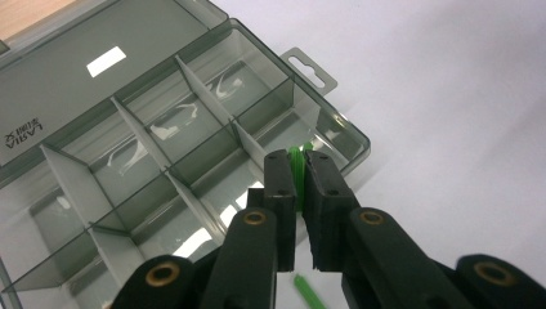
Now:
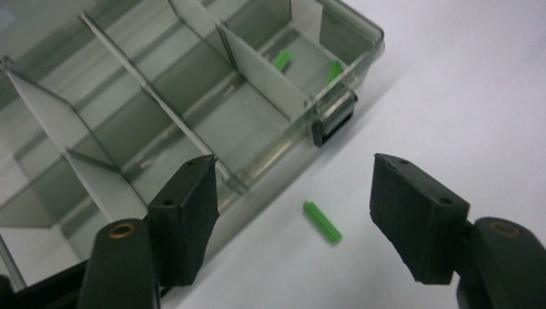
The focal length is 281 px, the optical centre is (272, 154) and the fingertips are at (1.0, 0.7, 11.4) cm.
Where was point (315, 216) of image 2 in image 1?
[303, 289]
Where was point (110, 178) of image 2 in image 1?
[121, 242]
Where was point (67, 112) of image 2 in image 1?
[84, 173]
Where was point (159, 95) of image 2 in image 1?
[174, 175]
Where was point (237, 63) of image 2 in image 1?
[242, 143]
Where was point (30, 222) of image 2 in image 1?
[43, 284]
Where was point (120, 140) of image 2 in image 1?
[135, 209]
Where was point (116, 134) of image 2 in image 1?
[133, 206]
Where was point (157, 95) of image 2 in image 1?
[173, 176]
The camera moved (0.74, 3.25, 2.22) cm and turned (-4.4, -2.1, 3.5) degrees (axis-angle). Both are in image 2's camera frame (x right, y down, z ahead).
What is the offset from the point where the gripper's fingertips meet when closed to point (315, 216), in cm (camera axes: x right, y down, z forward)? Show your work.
In image 1: (303, 289)
Lens distortion: small
Without the rotation = (303, 289) rotated by (4.4, 2.1, -3.5) degrees = (320, 262)
Parallax in y = 262 - 216 = 46 px
Pixels from centre = 262 - 154 = 108 px
Depth = (focal length * move down - pixels from centre * move ahead) / parallax = (281 * 3.25 - 108 * 2.22) / 46 = (913.25 - 239.76) / 46 = 673.49 / 46 = 14.6 cm
Right of the camera = (x - centre x) * depth / focal length = (315 - 272) * 14.6 / 281 = 2.2 cm
Down from the camera = (y - centre y) * depth / focal length = (216 - 154) * 14.6 / 281 = 3.2 cm
Offset = (right, down, depth) - fingertips = (2.2, 3.2, 14.6) - (1.0, 0.7, 11.4) = (1.2, 2.5, 3.2) cm
Is that point where the fingertips would close? no
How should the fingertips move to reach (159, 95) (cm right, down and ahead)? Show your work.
In image 1: (174, 175)
Lens distortion: small
Without the rotation = (174, 175) rotated by (4.4, 2.1, -3.5) degrees = (187, 159)
Parallax in y = 159 - 95 = 64 px
Pixels from centre = 159 - 154 = 5 px
Depth = (focal length * move down - pixels from centre * move ahead) / parallax = (281 * 3.25 - 5 * 2.22) / 64 = (913.25 - 11.1) / 64 = 902.15 / 64 = 14.1 cm
Right of the camera = (x - centre x) * depth / focal length = (159 - 272) * 14.1 / 281 = -5.7 cm
Down from the camera = (y - centre y) * depth / focal length = (95 - 154) * 14.1 / 281 = -3.0 cm
Offset = (right, down, depth) - fingertips = (-5.7, -3.0, 14.1) - (1.0, 0.7, 11.4) = (-6.7, -3.7, 2.7) cm
Is that point where the fingertips would close? no
